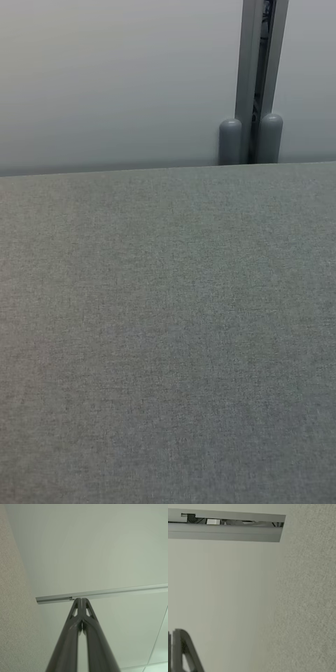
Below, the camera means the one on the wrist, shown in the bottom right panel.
[INFO] d(the surface at [229, 598], the surface at [303, 667]): 0.461 m
[INFO] the surface at [172, 603] observed depth: 0.718 m
[INFO] the surface at [203, 555] observed depth: 0.674 m
[INFO] farther from lens, the surface at [327, 559] or the surface at [247, 562]: the surface at [247, 562]
[INFO] the surface at [229, 598] distance from viewpoint: 0.747 m
[INFO] closer to camera (the surface at [303, 667] vs the surface at [195, 605]): the surface at [303, 667]
[INFO] measured distance the surface at [172, 603] to the surface at [327, 559]: 0.528 m
